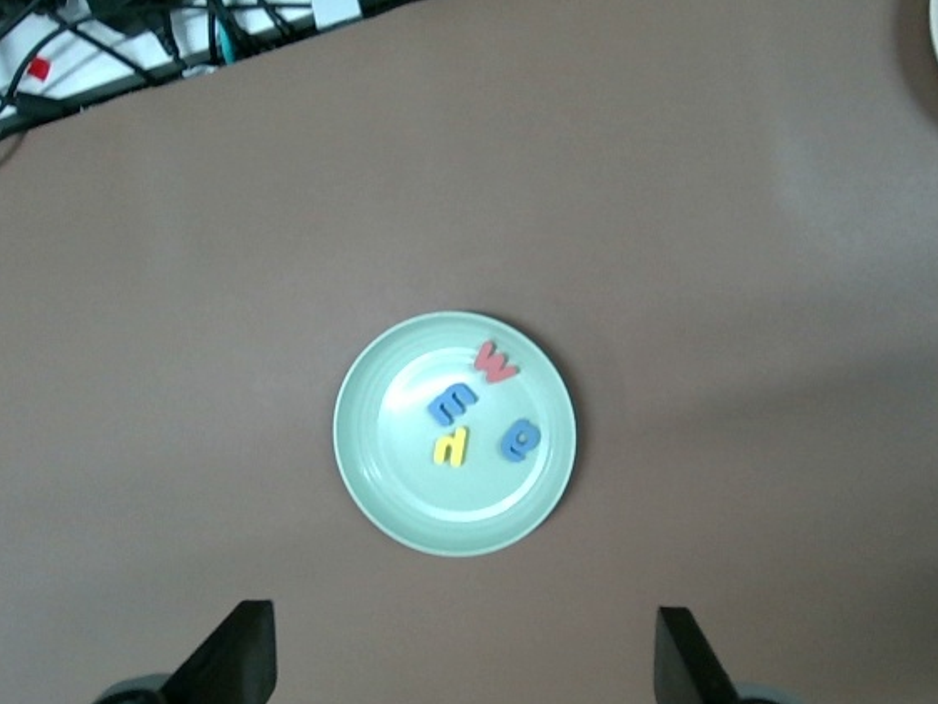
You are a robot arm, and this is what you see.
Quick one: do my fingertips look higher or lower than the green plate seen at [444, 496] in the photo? lower
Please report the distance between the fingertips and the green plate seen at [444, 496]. 15.4 in
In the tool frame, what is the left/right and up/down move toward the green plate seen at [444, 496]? 1.7 in left and 2.3 in down
